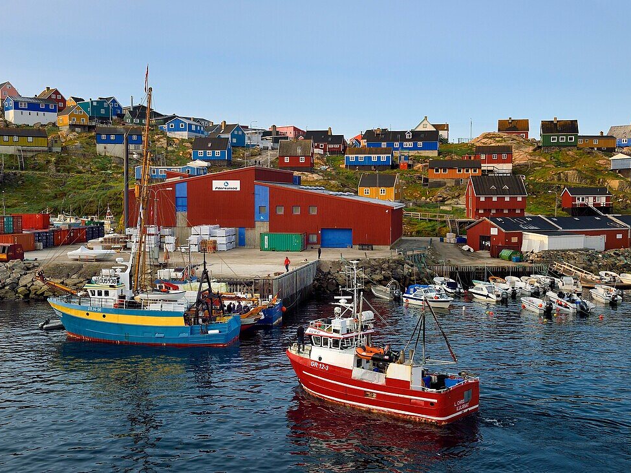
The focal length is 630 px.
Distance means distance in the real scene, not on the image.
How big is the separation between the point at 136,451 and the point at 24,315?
30.3 metres

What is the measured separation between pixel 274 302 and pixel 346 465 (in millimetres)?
24920

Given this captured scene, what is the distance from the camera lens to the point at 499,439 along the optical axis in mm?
26933

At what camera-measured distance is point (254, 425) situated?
28.8 metres

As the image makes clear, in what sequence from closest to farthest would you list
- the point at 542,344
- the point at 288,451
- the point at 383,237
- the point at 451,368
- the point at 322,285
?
the point at 288,451
the point at 451,368
the point at 542,344
the point at 322,285
the point at 383,237

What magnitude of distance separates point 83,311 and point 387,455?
26432 millimetres

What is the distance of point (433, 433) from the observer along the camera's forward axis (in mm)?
27815

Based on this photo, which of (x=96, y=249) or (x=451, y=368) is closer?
(x=451, y=368)

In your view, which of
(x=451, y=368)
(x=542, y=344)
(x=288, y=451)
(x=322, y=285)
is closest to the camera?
(x=288, y=451)

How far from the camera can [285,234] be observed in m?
74.2

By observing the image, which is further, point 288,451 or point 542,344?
point 542,344

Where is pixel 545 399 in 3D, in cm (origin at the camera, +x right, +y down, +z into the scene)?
(1143, 812, 3140)

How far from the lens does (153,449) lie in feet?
85.9

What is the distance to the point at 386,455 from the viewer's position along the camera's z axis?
25.7 metres

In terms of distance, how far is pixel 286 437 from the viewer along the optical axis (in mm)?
27645

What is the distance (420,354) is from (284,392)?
9984 millimetres

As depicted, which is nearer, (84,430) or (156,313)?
(84,430)

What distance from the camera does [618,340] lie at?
43.5 m

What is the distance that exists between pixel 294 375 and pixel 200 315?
10.9 metres

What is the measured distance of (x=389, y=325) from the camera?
47.9 metres

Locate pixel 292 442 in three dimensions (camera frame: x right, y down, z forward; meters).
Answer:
(-0.99, 8.88, 27.13)

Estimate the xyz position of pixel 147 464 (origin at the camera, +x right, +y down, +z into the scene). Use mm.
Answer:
(-6662, 9014, 24829)

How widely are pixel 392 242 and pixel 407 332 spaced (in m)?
31.3
